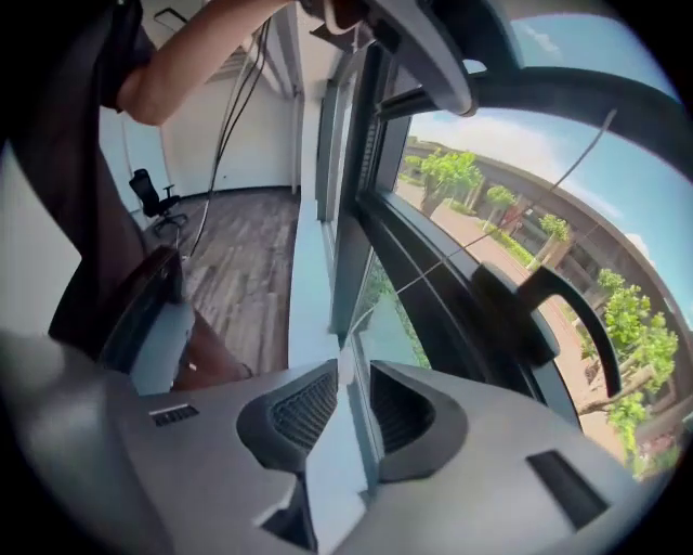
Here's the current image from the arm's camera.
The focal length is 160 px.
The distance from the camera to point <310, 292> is 1.22 m.
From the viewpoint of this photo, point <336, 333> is 0.99 m away.
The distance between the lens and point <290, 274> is 1.40 m.
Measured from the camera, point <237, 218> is 2.09 m away.
